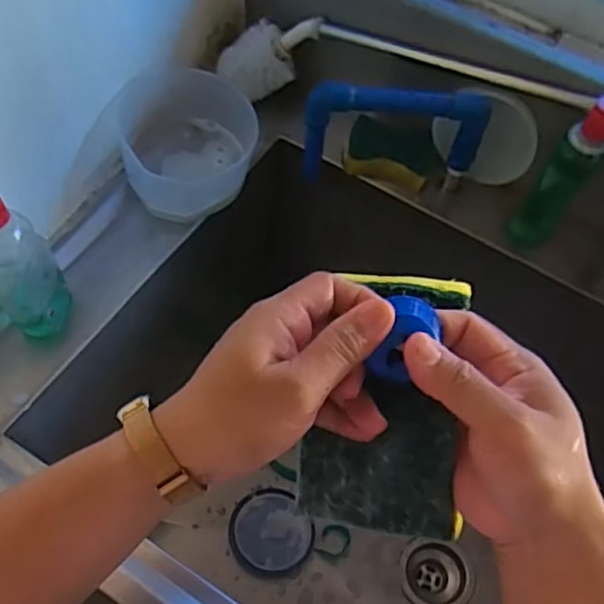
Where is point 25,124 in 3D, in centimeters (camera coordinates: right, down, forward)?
(-23.8, -14.8, 54.8)

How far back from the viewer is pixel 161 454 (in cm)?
27.3

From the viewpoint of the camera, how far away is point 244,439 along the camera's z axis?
0.269 metres

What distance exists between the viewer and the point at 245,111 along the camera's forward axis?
0.693m

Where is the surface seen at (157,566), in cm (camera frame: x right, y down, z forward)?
(-11.9, 21.9, 48.1)

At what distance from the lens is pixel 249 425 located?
268mm

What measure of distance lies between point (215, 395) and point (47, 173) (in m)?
0.410

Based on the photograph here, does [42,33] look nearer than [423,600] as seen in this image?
Yes

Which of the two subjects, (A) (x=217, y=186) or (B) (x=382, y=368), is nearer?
(B) (x=382, y=368)

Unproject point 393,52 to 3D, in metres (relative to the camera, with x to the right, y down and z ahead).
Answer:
(0.096, -0.260, 0.721)

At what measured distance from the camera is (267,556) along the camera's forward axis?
84.3cm

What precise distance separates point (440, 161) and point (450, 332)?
46.5 centimetres

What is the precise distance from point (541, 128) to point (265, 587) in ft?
2.152

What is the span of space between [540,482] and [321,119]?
0.483 m

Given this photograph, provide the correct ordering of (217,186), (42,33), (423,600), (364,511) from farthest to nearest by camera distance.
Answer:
(423,600), (217,186), (42,33), (364,511)

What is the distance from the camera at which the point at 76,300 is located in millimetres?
674

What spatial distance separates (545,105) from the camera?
0.659m

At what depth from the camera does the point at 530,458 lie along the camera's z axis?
27.0 cm

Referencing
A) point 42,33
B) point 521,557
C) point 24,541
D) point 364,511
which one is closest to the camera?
point 24,541

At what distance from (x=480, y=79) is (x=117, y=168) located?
38.4 centimetres

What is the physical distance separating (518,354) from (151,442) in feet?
0.594

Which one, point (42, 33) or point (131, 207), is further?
point (131, 207)

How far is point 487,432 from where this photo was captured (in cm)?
27.5
